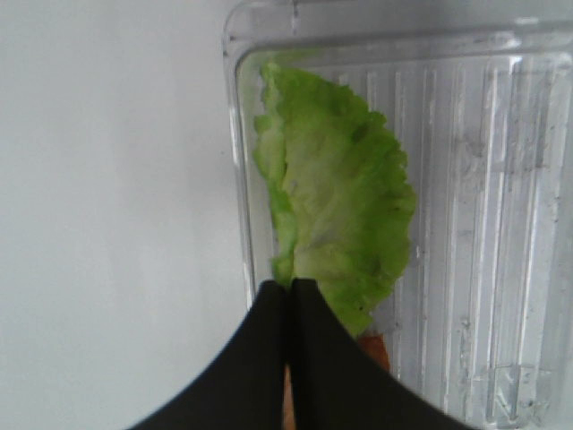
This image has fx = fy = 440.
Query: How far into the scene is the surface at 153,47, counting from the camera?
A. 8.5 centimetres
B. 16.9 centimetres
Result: B. 16.9 centimetres
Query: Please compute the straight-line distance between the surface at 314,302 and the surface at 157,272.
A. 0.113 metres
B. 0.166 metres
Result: A. 0.113 metres
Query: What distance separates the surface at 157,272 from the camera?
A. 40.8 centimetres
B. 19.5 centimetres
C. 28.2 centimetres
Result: B. 19.5 centimetres
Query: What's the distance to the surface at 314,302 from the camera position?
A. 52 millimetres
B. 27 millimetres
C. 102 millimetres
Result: C. 102 millimetres
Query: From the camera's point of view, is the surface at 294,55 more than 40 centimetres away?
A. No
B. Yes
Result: A. No
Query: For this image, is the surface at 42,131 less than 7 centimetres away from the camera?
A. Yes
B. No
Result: B. No
